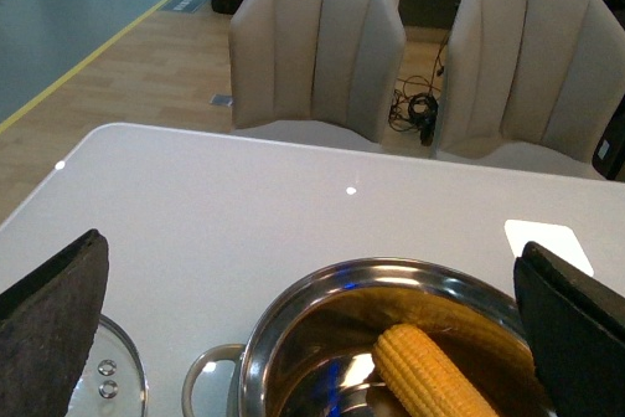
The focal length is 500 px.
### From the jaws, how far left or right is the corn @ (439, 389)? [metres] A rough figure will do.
Best guess: 0.12 m right.

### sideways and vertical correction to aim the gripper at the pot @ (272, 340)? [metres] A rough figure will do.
Move 0.00 m left and 0.22 m down to align with the pot @ (272, 340).

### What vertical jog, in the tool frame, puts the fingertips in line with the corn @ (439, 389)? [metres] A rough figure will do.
The corn @ (439, 389) is 0.26 m down.

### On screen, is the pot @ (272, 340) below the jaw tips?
Yes.

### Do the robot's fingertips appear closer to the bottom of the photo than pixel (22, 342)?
No.

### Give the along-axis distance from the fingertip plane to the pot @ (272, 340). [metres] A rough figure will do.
0.16 m.

